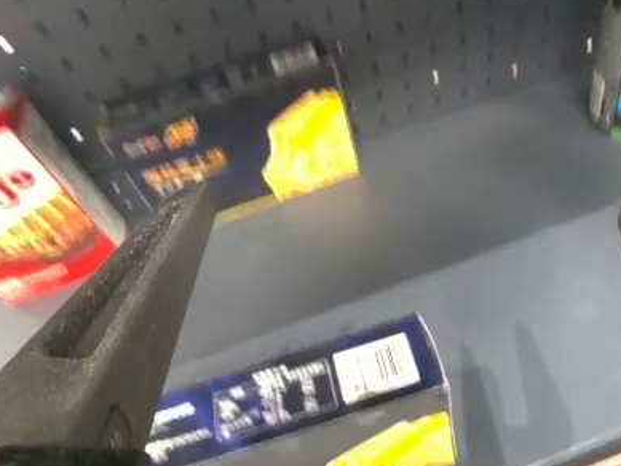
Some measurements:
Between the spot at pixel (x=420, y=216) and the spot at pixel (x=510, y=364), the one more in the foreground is the spot at pixel (x=510, y=364).
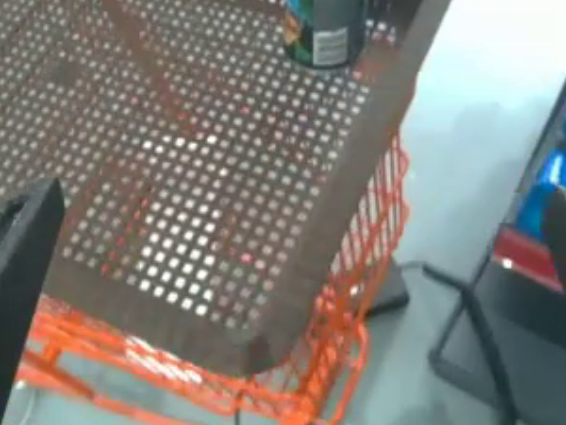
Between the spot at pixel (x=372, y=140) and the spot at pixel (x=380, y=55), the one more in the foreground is the spot at pixel (x=372, y=140).
